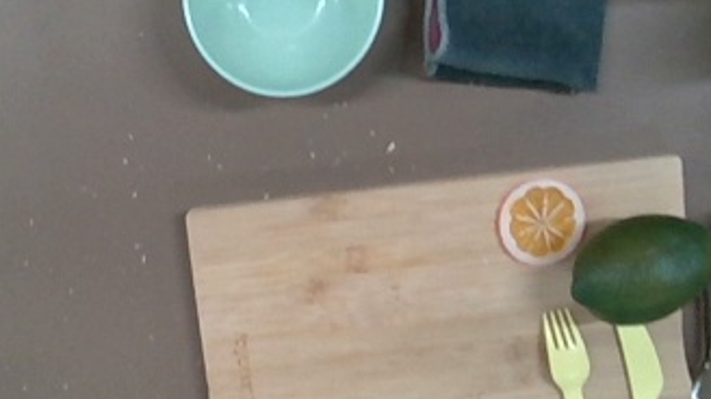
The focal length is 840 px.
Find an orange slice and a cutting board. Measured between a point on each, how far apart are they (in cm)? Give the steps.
Orange slice: pixel (543, 213), depth ≈ 54.8 cm
Cutting board: pixel (369, 322), depth ≈ 56.5 cm
Offset in the image plane ≈ 13.3 cm
Depth offset = 56.5 − 54.8 = 1.7 cm
Total distance = √(offset in the image plane² + depth offset²) = √(13.3² + 1.7²) = 13.4 cm
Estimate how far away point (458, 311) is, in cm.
56.2
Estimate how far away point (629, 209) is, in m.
0.549
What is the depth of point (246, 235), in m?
0.560
